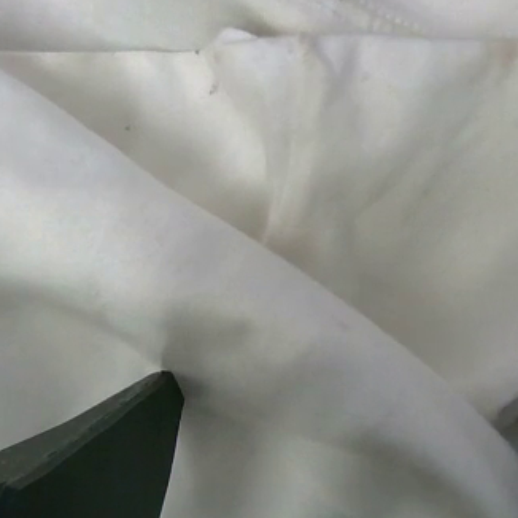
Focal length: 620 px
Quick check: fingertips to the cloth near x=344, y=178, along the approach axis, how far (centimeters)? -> Estimated 3.2 cm.
